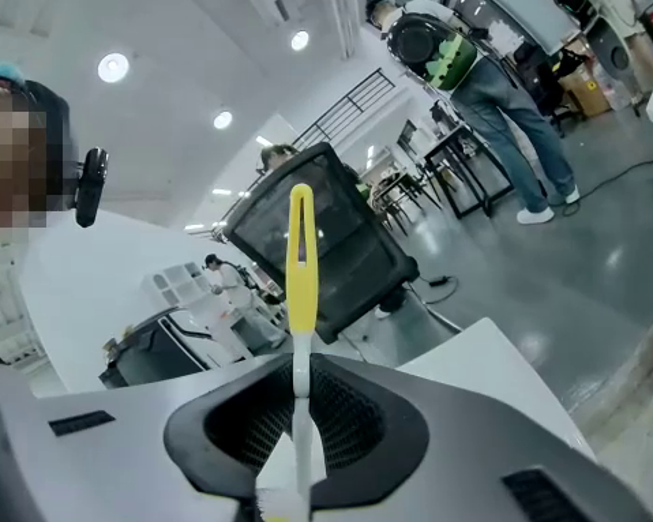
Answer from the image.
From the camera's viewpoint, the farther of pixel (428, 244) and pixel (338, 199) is pixel (428, 244).
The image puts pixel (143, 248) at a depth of 2.48 m.
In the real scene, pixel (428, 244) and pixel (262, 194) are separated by 1.85 m, point to point.
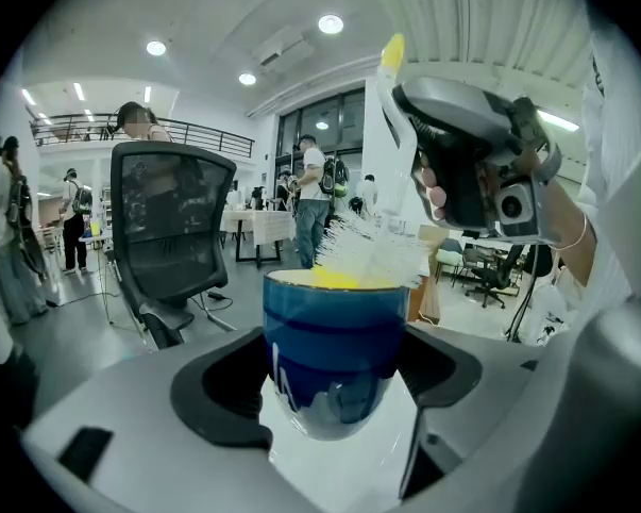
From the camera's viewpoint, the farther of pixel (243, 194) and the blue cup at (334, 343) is pixel (243, 194).
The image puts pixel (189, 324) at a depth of 0.91 m.
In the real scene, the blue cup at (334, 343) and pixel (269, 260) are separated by 2.32 m, point to point.
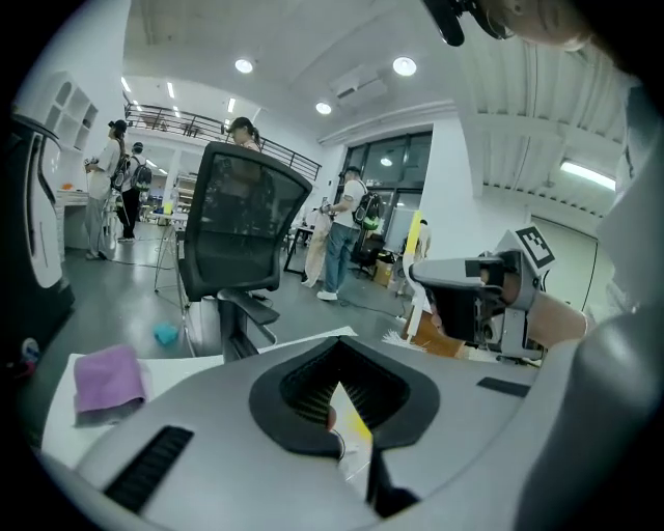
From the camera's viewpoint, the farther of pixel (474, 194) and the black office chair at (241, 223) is pixel (474, 194).
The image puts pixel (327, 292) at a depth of 1.77 m.
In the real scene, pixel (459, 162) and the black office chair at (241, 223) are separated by 4.21 m, point to point.
